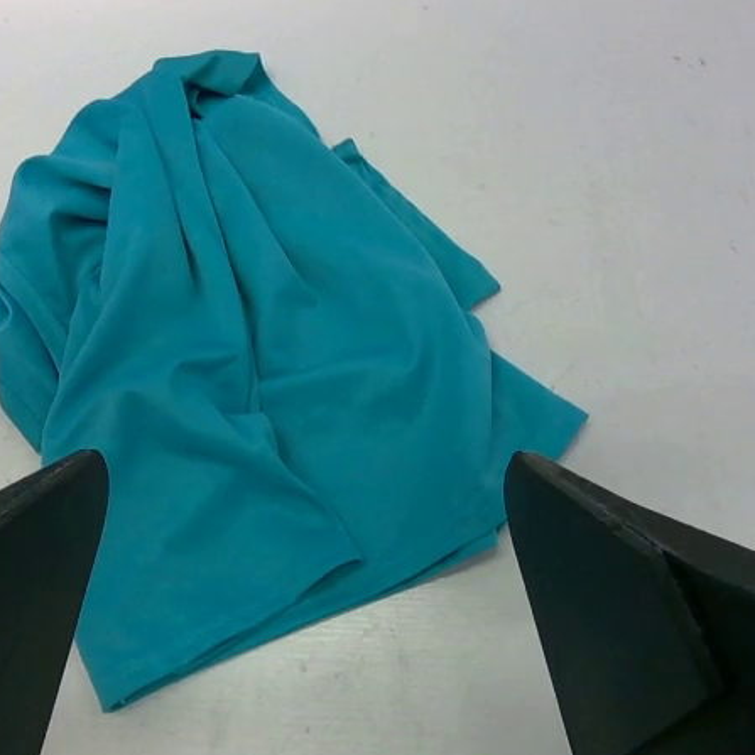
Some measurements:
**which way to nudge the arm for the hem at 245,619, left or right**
Left

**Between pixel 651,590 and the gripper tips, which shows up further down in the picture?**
Pixel 651,590

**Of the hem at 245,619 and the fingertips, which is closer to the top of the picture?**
The fingertips

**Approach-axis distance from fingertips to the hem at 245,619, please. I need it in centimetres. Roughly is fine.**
3 centimetres

